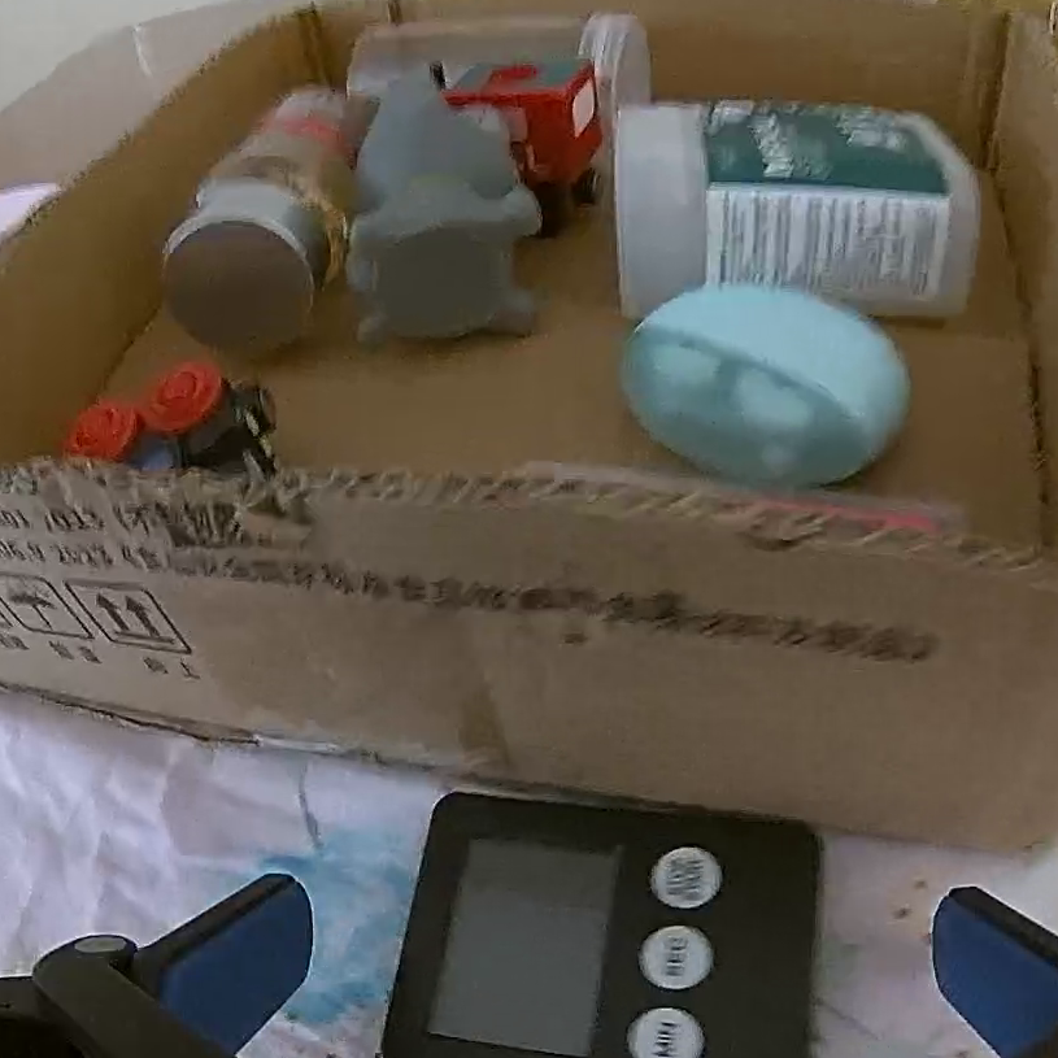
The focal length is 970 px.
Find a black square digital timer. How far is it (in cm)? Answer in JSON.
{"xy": [604, 954], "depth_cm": 15.2}
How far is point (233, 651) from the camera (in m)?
0.15
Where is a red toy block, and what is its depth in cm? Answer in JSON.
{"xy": [536, 121], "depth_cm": 22.2}
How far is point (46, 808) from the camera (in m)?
0.18
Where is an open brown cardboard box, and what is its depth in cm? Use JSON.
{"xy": [530, 634], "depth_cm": 12.8}
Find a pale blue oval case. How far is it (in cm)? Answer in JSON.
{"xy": [770, 383], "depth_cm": 17.9}
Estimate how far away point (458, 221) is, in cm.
19.1
